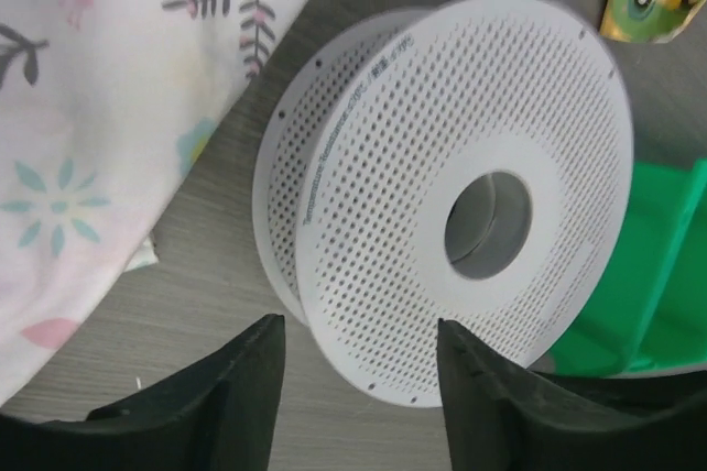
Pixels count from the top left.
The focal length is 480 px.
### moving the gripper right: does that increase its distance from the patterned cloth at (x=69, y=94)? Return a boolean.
true

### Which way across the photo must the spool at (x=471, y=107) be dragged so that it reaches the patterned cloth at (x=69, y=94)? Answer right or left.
left

